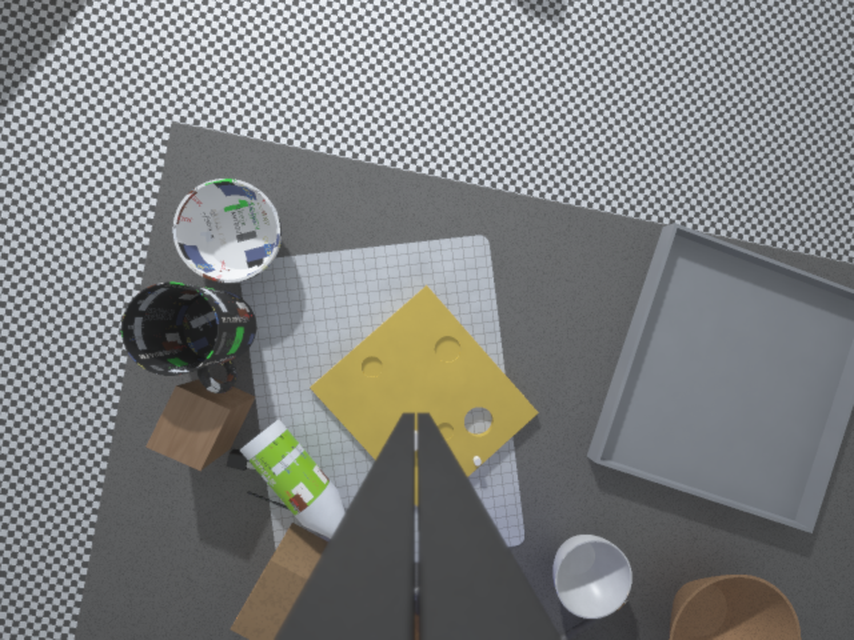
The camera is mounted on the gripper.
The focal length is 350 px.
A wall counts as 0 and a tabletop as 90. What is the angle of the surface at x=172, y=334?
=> Approx. 2 deg.
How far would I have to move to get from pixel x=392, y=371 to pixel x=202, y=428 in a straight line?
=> Approx. 8.2 in.
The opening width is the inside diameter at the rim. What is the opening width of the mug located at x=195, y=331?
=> Approx. 3.4 in.
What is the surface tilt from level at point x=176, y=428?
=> Approx. 0 deg.
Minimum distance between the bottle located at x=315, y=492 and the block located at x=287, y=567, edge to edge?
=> Approx. 0.6 in.
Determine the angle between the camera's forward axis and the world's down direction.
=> Approx. 3 deg.
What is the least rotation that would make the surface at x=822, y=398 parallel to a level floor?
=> Approx. 0 deg.
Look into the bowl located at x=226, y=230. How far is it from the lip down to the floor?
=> Approx. 1.2 in.
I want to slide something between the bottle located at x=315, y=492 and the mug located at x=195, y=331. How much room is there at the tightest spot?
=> Approx. 2.3 in.
